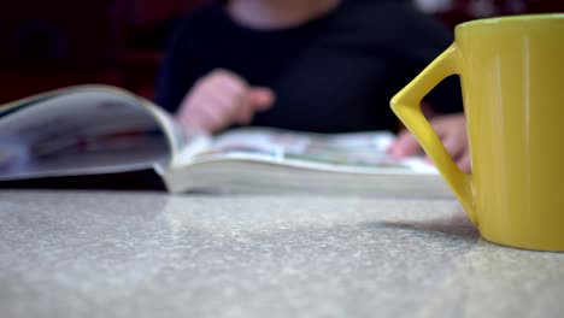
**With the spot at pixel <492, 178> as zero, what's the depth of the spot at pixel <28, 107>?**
Roughly 0.11 m.

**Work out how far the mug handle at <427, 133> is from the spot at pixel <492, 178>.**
Roughly 0.03 m.

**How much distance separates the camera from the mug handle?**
Roughly 0.37 m.

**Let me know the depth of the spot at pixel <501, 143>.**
Roughly 0.35 m.

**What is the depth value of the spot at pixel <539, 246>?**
Roughly 0.35 m.

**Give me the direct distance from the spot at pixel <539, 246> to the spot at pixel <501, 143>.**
Roughly 0.04 m.

